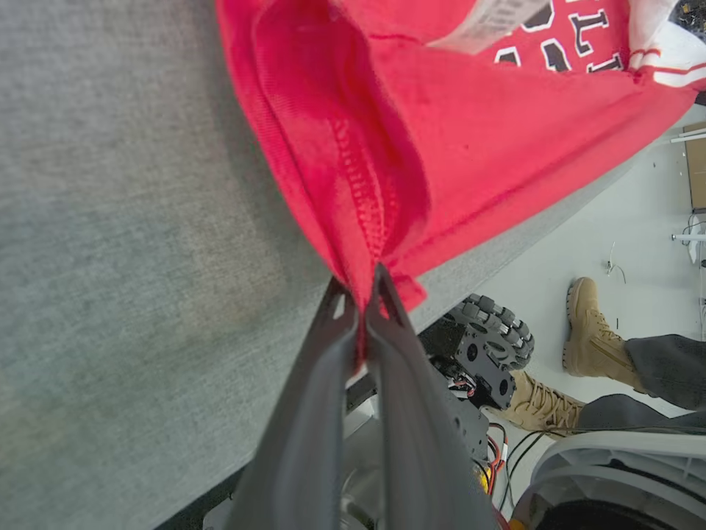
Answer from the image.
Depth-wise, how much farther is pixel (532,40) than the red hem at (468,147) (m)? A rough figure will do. 0.04m
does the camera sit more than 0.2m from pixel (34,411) no
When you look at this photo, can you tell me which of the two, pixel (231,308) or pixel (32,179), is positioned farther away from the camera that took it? pixel (231,308)
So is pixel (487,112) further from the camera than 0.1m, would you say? yes
